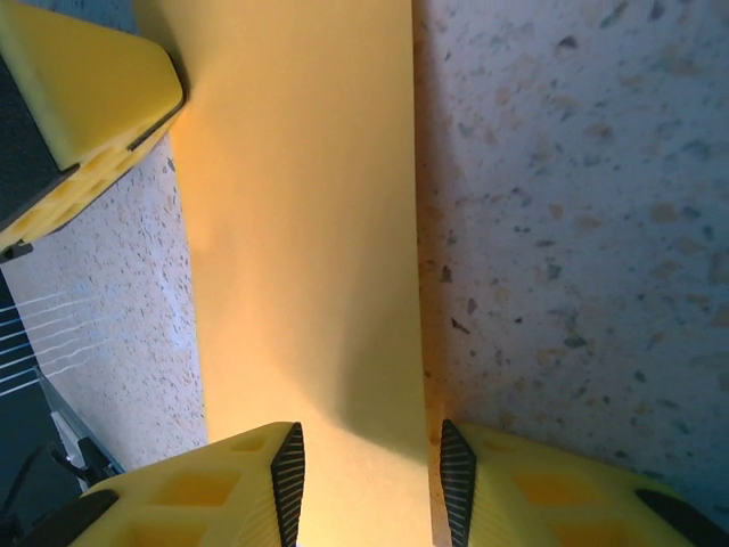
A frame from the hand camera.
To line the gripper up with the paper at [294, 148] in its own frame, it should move 2cm left and 5cm up.
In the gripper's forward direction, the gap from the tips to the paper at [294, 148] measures 3cm.
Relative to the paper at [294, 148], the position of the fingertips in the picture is lower.
